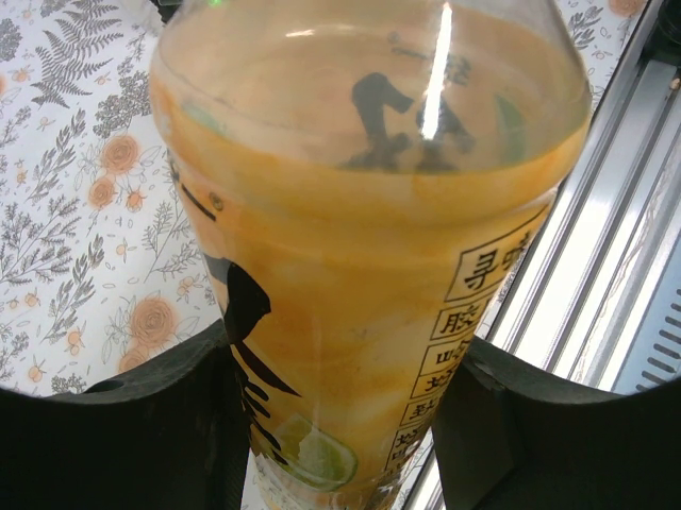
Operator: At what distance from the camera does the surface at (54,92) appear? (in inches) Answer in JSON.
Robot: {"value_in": 17.3}
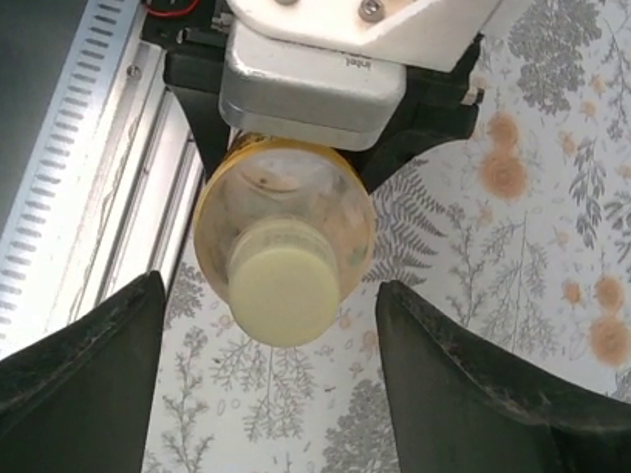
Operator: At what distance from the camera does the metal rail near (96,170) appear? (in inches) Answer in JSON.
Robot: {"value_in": 18.3}
